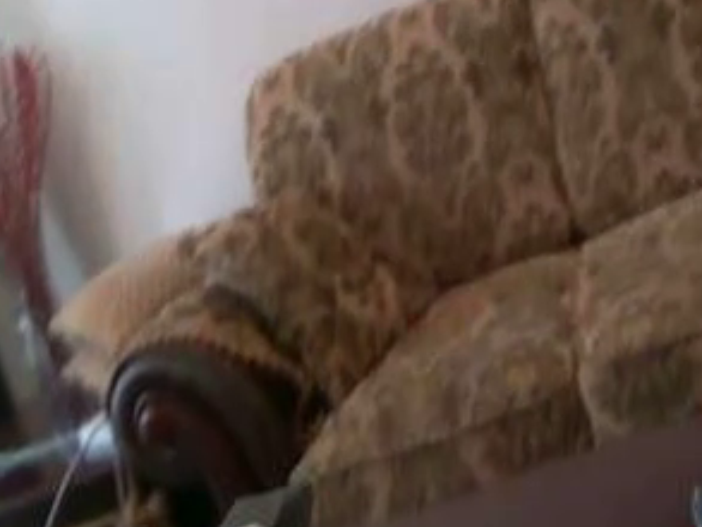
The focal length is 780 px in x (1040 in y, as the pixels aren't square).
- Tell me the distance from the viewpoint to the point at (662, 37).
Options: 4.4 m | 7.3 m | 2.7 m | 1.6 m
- 1.6 m
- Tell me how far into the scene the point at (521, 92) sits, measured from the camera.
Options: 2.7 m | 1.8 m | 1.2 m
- 1.8 m
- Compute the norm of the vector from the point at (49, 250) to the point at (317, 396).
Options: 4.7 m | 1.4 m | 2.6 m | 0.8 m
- 1.4 m
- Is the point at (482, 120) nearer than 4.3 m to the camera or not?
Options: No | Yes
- Yes
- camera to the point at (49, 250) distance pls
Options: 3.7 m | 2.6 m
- 2.6 m
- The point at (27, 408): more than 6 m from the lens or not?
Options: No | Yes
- No
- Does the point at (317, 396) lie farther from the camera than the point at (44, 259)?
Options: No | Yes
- No
